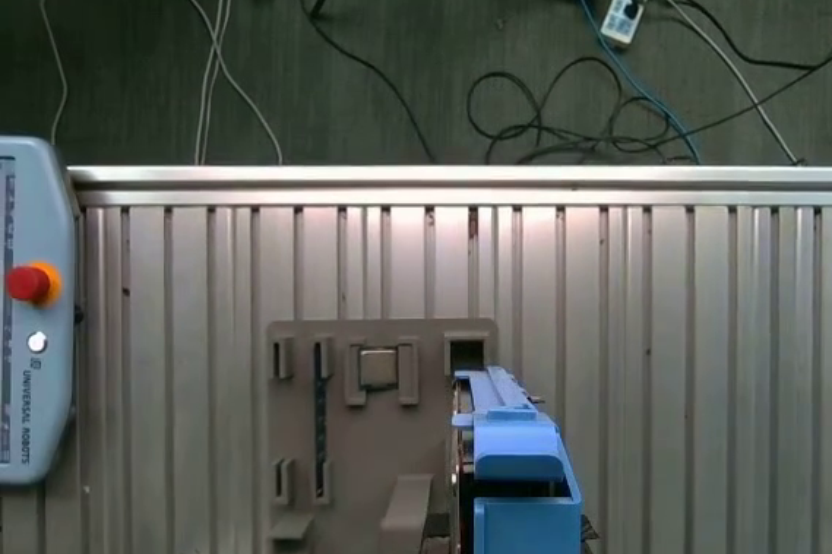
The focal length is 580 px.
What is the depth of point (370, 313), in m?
0.53
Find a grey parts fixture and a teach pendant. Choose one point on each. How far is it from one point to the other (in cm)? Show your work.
Grey parts fixture: at (372, 442), depth ≈ 52.4 cm
Teach pendant: at (22, 325), depth ≈ 48.9 cm
Offset across the image ≈ 31.2 cm
Depth offset = 52.4 − 48.9 = 3.5 cm
Total distance = √(offset across the image² + depth offset²) = √(31.2² + 3.5²) = 31.4 cm
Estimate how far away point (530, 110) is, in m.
1.37
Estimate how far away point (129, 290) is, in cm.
53.2
